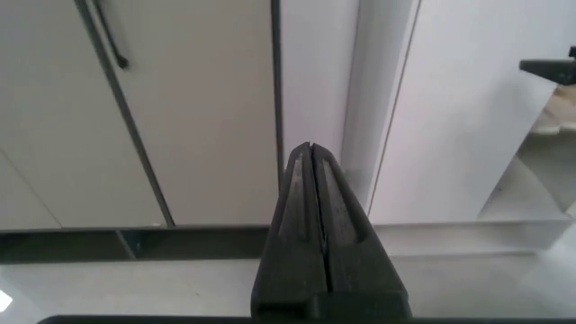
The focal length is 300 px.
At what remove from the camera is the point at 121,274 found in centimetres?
69.3

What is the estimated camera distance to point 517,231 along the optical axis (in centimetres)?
74.2

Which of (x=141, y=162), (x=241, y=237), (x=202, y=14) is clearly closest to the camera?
(x=202, y=14)

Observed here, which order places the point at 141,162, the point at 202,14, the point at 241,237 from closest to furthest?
the point at 202,14
the point at 141,162
the point at 241,237

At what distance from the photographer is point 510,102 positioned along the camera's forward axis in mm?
462

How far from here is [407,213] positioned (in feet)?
2.088

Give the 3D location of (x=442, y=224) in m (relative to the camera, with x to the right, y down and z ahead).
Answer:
(0.355, 0.132, 0.672)

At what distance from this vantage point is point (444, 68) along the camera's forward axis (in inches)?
16.79

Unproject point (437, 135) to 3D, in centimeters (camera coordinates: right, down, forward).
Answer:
(25.8, -5.4, 50.4)

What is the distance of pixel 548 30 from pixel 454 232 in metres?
0.493

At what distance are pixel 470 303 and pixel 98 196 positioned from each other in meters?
0.827

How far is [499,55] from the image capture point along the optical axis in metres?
0.414

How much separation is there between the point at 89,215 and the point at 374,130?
630 millimetres

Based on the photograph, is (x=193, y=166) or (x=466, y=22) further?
(x=193, y=166)

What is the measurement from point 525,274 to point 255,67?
77.4 centimetres

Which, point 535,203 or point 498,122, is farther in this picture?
point 535,203

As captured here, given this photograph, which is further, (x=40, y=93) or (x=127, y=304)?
(x=127, y=304)

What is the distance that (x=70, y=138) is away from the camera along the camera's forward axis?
0.512 metres

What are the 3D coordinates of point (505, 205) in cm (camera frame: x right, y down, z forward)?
(50.1, 8.9, 67.2)

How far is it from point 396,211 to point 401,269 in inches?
6.64

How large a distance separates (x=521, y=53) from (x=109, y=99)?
61.8cm

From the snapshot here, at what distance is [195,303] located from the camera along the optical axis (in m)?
0.641

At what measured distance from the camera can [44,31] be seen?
39.9cm
